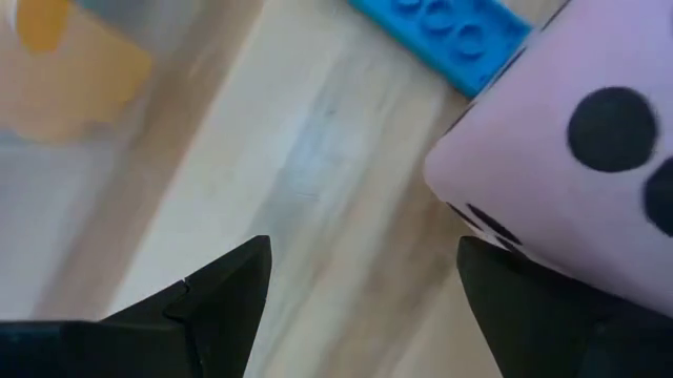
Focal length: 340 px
**Towing the pink die seen at (x=550, y=164) and the blue block seen at (x=464, y=35) away from the lens together, is the blue block seen at (x=464, y=35) the trailing one?**
no

**With the gripper at the image centre, which of its sides is less likely to bump the pink die seen at (x=550, y=164), left or right?**
left

**In a depth map coloured red for near and blue for far, would the pink die seen at (x=550, y=164) be redder than the blue block seen at (x=464, y=35)?**
yes

